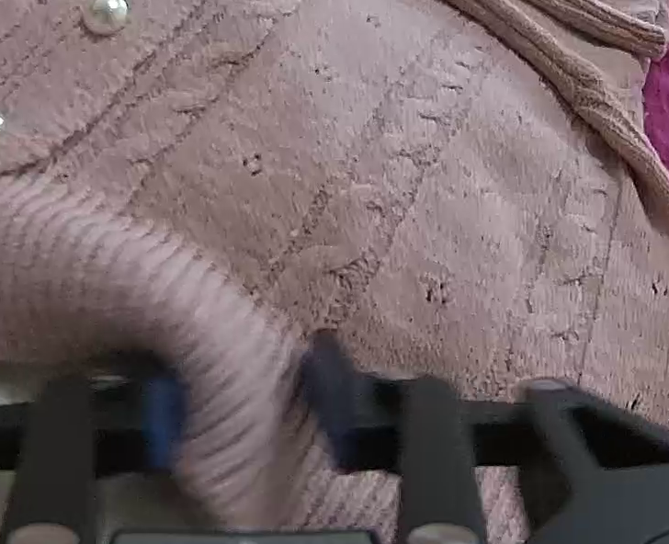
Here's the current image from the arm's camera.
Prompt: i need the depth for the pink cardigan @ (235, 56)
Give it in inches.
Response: Approx. 8.0 in

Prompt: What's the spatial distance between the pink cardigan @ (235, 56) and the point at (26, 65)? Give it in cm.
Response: Approx. 6.5 cm

